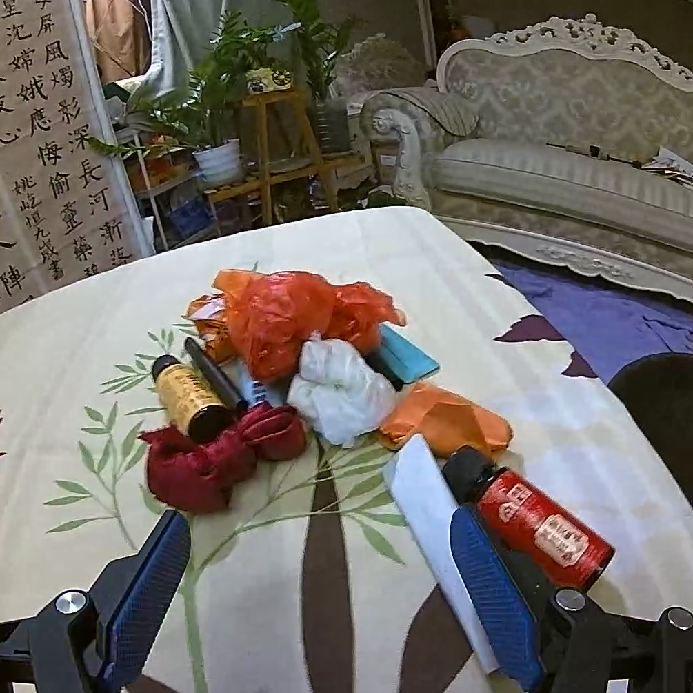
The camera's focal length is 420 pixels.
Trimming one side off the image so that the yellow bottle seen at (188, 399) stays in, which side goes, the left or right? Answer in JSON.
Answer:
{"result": "right"}
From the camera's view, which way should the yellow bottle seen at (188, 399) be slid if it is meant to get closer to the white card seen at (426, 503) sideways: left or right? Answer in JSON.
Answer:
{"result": "right"}
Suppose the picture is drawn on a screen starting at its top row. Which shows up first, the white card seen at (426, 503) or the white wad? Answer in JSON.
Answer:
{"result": "the white wad"}
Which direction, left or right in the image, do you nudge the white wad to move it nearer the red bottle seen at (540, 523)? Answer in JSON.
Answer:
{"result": "right"}
